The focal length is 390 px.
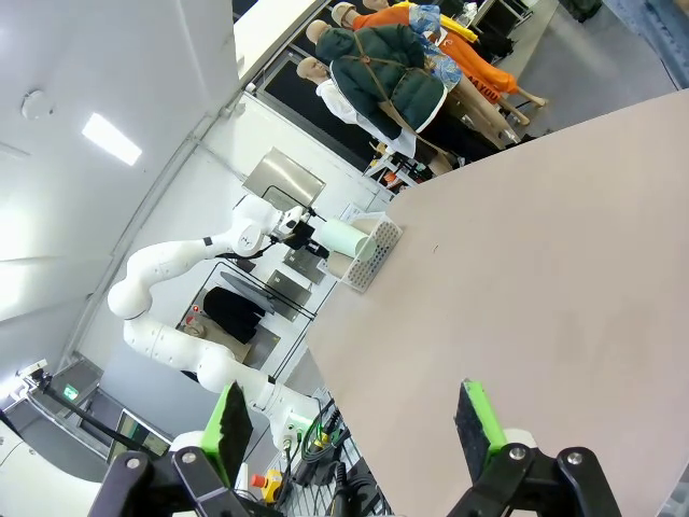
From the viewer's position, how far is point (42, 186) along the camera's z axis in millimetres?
2010

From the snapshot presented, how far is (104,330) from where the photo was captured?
401.7 cm

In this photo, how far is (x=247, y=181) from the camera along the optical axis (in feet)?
14.124

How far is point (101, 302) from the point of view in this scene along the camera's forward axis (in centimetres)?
399.9

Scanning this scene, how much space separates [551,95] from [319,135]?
2.710 meters

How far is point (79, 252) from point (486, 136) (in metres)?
3.548

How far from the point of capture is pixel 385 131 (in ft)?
7.551

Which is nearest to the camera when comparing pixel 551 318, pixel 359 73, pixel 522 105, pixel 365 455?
pixel 551 318

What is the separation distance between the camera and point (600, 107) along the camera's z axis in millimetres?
1918

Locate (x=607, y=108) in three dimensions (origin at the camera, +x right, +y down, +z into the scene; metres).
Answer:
(1.583, -0.995, 1.840)

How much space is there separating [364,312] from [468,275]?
0.360 meters

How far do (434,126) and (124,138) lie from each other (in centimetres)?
238.3

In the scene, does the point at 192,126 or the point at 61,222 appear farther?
the point at 192,126

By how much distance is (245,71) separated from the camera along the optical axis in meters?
4.085

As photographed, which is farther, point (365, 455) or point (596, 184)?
point (365, 455)

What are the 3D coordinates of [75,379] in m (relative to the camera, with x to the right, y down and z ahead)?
(-3.209, 1.266, 3.774)

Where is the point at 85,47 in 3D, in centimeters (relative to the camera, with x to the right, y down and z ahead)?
(-145.8, -126.4, 158.6)

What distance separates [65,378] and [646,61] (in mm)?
6096

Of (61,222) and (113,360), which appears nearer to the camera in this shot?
(61,222)

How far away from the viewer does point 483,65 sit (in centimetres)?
259.3

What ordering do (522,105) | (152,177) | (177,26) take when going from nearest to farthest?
(177,26) → (522,105) → (152,177)

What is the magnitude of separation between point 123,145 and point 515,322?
127.89 inches

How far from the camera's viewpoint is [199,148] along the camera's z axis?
165.63 inches
